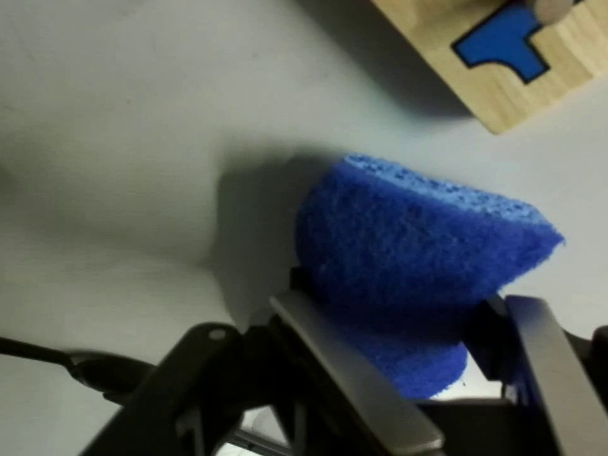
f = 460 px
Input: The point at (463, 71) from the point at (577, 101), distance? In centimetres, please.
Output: 3.5 centimetres
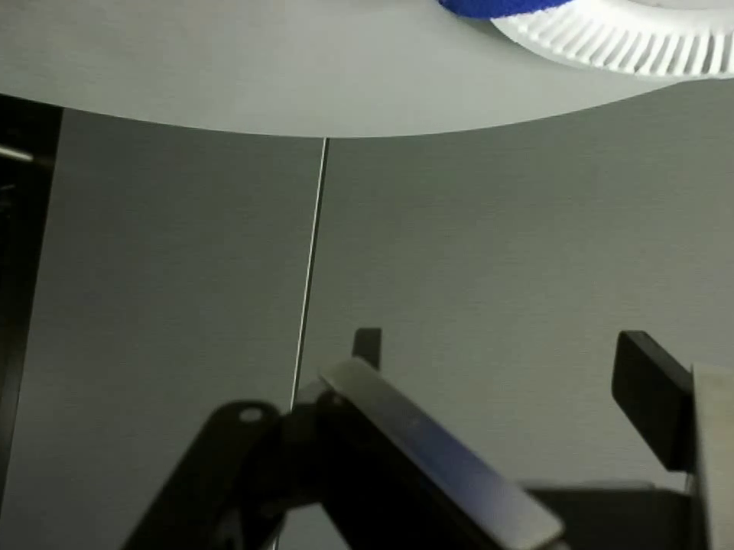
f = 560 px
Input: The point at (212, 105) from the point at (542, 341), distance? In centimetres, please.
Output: 48.5 centimetres
